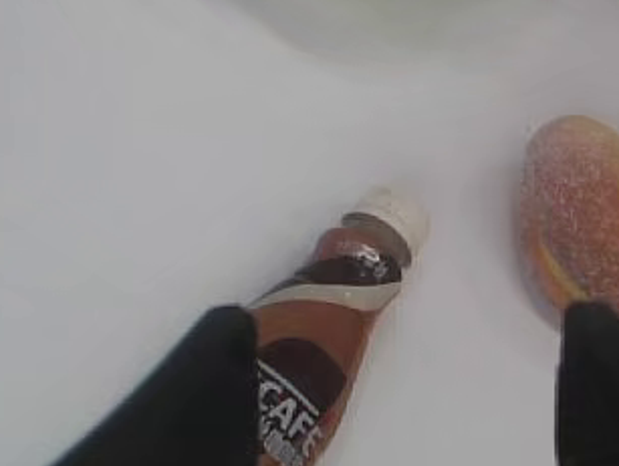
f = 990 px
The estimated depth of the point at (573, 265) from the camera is 39.6cm.
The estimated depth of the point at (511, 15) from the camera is 49.5cm.
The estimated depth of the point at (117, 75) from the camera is 43.9cm.
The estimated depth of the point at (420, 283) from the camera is 42.2cm.
